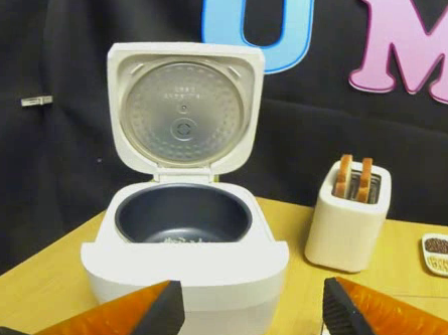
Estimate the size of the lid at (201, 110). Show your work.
True size ≈ 23.7 cm
Opposite edges: (111, 110), (258, 110)
Size in the image = 258 − 111 = 147 px
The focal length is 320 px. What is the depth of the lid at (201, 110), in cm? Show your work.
Depth = focal length × true size ÷ size in the image = 320 × 23.7 ÷ 147 = 51.6 cm
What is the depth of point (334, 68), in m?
0.749
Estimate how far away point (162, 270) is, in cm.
28.0
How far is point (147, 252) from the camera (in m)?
0.295
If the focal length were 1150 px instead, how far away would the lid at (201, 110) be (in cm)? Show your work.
Depth = focal length × true size ÷ size in the image = 1150 × 23.7 ÷ 147 = 185.4 cm
